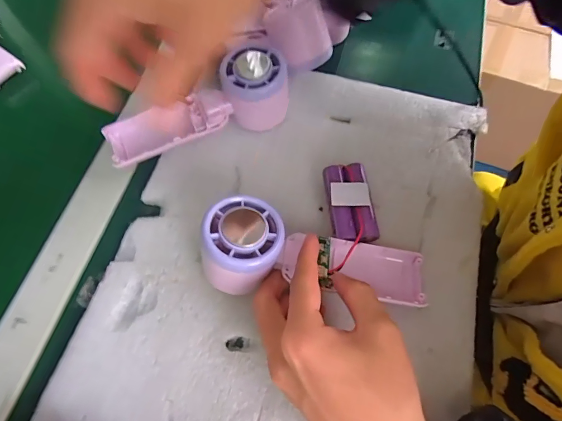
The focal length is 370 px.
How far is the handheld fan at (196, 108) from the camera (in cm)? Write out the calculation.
Endpoints: (115, 167), (286, 67)
Physical size ≈ 17.3 cm
Apparent size = √((286 - 115)² + (167 - 67)²) = 198 px
Depth = focal length · physical size / apparent size = 370 · 17.3 / 198 = 32.3 cm
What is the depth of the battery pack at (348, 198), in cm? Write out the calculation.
Endpoints: (350, 163), (364, 242)
Physical size ≈ 6.6 cm
Apparent size = √((364 - 350)² + (242 - 163)²) = 80 px
Depth = focal length · physical size / apparent size = 370 · 6.6 / 80 = 30.5 cm
